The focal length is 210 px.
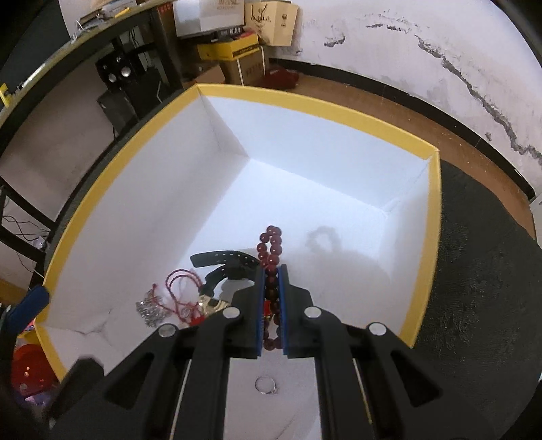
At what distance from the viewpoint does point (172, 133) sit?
0.604 feet

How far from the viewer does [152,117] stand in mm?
347

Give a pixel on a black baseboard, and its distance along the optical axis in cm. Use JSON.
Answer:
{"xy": [387, 90], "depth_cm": 101.0}

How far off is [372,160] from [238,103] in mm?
137

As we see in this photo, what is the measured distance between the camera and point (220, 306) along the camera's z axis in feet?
0.46

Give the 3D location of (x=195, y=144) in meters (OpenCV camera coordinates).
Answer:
(-0.090, -0.092, 0.222)

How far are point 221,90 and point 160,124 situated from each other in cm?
6.9

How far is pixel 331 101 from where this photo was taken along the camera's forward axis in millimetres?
1045

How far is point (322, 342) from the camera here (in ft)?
0.20

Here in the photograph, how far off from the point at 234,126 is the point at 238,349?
213 mm

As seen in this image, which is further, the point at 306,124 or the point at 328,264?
the point at 328,264

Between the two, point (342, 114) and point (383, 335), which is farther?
point (342, 114)

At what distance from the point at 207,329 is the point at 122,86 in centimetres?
99.8

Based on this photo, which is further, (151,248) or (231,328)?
(151,248)

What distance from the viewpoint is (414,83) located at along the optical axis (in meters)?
0.85

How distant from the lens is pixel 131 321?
0.17 m

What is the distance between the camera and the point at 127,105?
0.63 m

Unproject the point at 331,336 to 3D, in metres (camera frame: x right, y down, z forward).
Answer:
(0.021, 0.040, 0.063)
